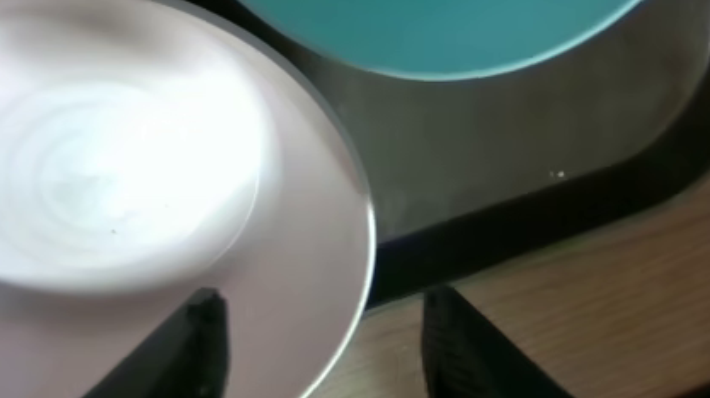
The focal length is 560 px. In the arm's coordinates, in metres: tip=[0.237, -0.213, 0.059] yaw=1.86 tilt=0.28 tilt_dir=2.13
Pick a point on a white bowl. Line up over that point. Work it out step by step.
White bowl: pixel (63, 159)
Spot straight below the gripper: (255, 162)
Gap right in the picture: about -0.048 m
Gap up in the picture: about 0.004 m
Picture right, in the arm's axes = (cos(yaw), sin(yaw)) = (cos(1.86), sin(1.86)) = (-0.285, 0.958)
Picture up, in the arm's axes = (-sin(yaw), cos(yaw)) = (-0.958, -0.285)
Move = gap right * picture right + gap up * picture up = -0.048 * (-0.285, 0.958) + 0.004 * (-0.958, -0.285) = (0.010, -0.047) m
New position = tip + move = (0.237, -0.213) + (0.010, -0.047) = (0.247, -0.260) m
Length of the move = sqrt(0.010^2 + (-0.047)^2) = 0.048 m
Lined up to begin with (within 0.02 m)? 0.048 >= 0.02, so no
